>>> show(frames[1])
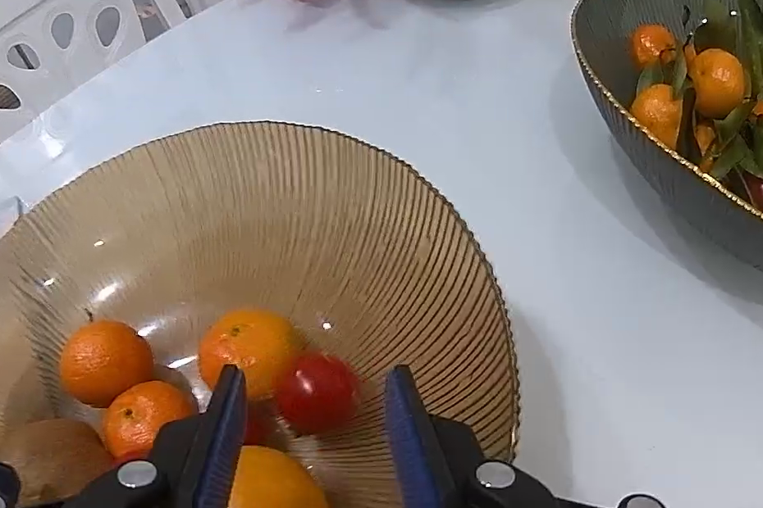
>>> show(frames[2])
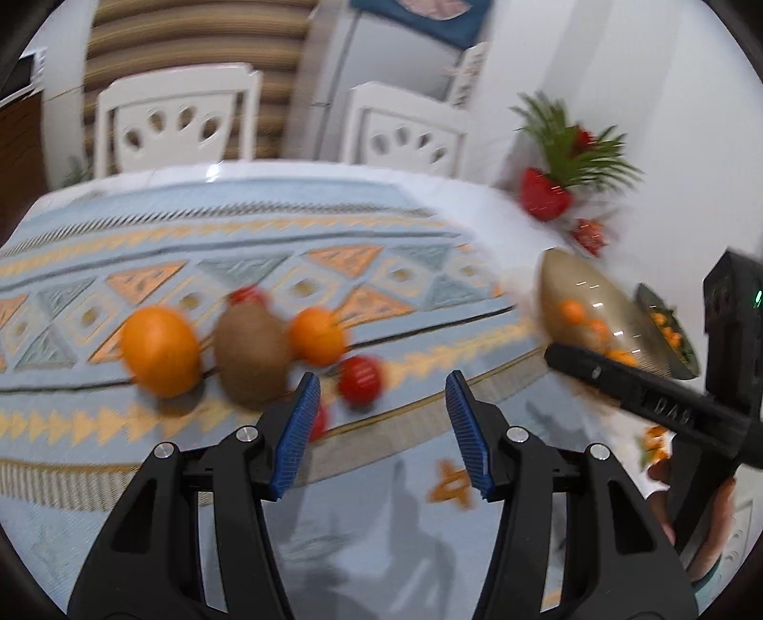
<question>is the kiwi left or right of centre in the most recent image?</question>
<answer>Left</answer>
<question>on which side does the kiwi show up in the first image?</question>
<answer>Left</answer>
